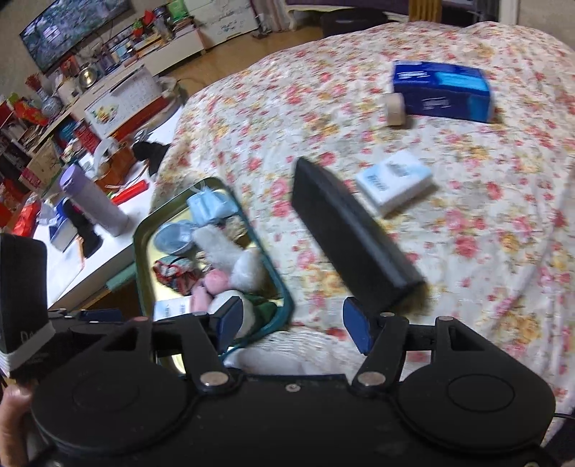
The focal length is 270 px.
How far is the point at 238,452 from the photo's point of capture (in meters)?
0.04

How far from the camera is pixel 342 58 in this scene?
1.615ft

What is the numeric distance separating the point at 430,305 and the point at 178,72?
2.62m

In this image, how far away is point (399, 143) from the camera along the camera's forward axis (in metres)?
0.31

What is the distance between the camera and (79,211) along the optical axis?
0.50 meters

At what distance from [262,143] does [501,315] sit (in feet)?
1.25

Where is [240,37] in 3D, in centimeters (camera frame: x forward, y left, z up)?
(206.4, 53.7, 197.1)

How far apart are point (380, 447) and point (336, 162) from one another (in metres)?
0.32

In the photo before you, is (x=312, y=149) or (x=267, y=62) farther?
(x=267, y=62)

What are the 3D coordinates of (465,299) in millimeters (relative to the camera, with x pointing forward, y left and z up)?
(204, -155, -56)

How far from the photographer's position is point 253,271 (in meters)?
0.30

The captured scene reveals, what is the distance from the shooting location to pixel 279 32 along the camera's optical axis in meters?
1.89

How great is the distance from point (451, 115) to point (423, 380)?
0.39 metres

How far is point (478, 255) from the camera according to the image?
0.705 feet

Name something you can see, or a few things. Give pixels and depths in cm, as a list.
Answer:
- tape roll (395, 108): 30.3 cm
- black flat slab (352, 237): 21.3 cm
- blue tissue box (442, 90): 28.6 cm

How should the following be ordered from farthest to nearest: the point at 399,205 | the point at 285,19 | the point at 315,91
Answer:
the point at 285,19
the point at 315,91
the point at 399,205

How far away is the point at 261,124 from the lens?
16.57 inches

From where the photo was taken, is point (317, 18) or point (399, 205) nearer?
point (399, 205)
